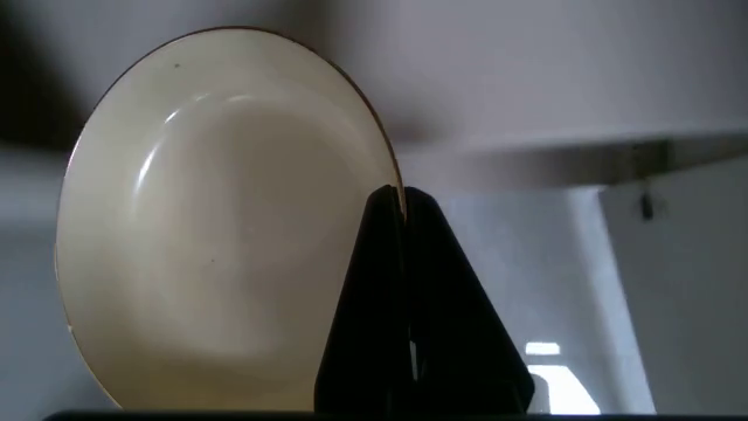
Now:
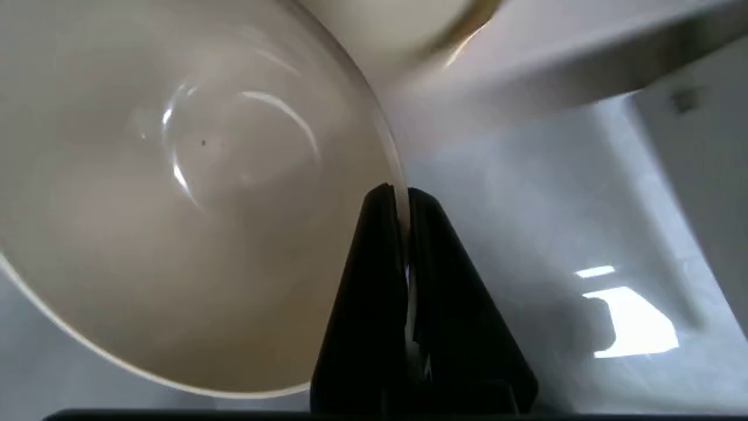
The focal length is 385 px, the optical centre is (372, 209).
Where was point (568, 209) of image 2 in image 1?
[526, 284]
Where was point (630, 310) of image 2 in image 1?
[567, 393]
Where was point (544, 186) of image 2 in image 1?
[507, 256]
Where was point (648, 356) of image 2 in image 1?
out of view
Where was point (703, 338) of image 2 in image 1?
out of view
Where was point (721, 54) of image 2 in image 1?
[684, 178]
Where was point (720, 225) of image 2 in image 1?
[660, 332]
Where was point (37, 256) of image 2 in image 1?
out of view
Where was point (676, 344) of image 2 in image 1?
out of view
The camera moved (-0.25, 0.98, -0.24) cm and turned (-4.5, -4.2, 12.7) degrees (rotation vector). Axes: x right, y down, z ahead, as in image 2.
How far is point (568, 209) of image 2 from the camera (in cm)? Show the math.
Same point in image 1: (526, 284)
Lens distortion: small
Corrected for the turn = (526, 284) rotated by (4.5, 4.2, -12.7) degrees = (568, 216)
Parallax in y = 216 − 209 = 7 px, too small to triangulate
Estimated depth ≈ 56.8 cm
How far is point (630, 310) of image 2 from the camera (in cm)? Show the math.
Same point in image 1: (567, 393)
Lens distortion: small
Corrected for the turn = (567, 393) rotated by (4.5, 4.2, -12.7) degrees = (631, 314)
Parallax in y = 314 − 310 = 4 px, too small to triangulate
Estimated depth ≈ 56.0 cm
